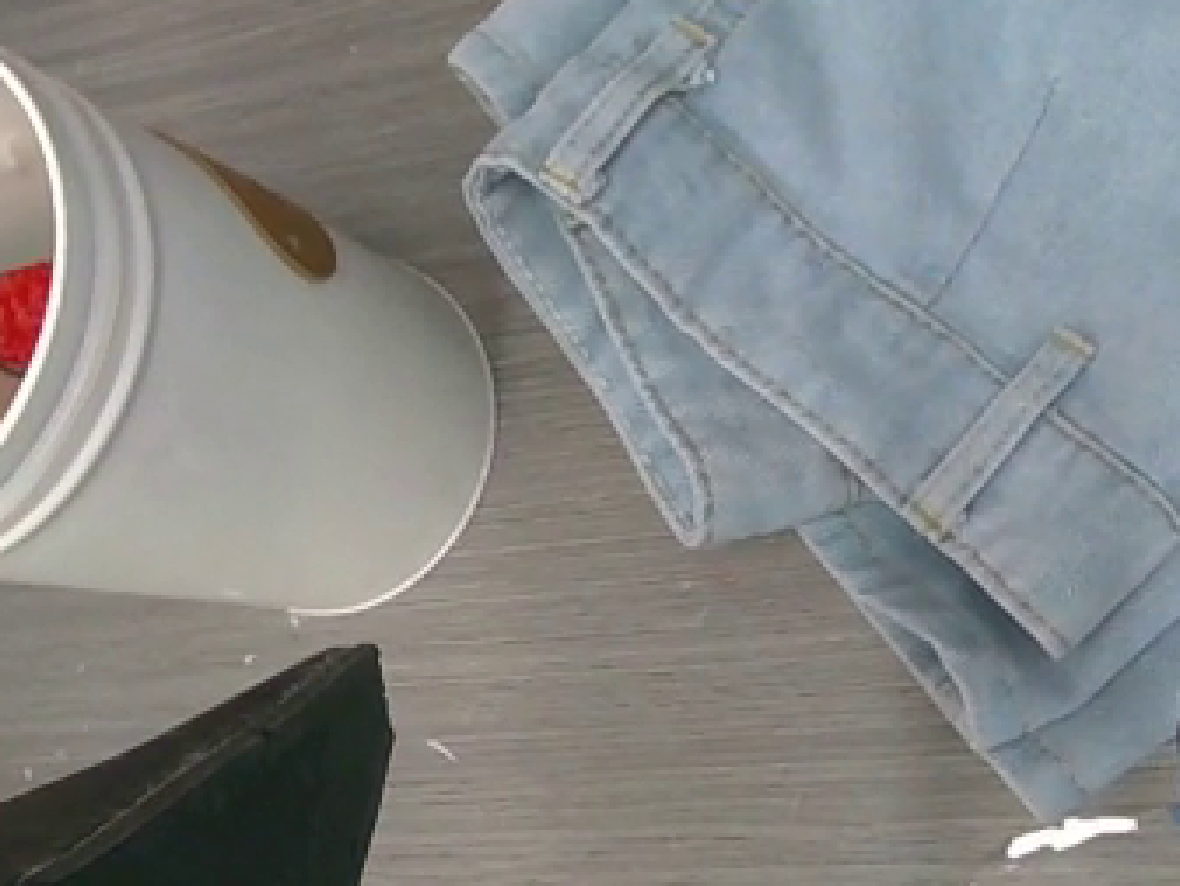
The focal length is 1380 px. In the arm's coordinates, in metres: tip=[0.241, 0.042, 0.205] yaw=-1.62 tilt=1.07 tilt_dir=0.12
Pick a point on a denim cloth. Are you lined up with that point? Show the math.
Denim cloth: at (1038, 187)
Spot straight below the gripper: (997, 719)
Error right in the image ~ 0.011 m
Error up in the image ~ 0.128 m
Image right, in the arm's axes = (cos(yaw), sin(yaw)) = (cos(-1.62), sin(-1.62)) = (-0.049, -0.999)
Image up, in the arm's axes = (-sin(yaw), cos(yaw)) = (0.999, -0.049)
Move = error right * image right + error up * image up = 0.011 * (-0.049, -0.999) + 0.128 * (0.999, -0.049) = (0.127, -0.017) m
New position = tip + move = (0.241, 0.042) + (0.127, -0.017) = (0.368, 0.025) m
Distance to move = sqrt(0.127**2 + (-0.017)**2) = 0.128 m
Lined up (within 0.02 m)? 0.128 >= 0.02, so no
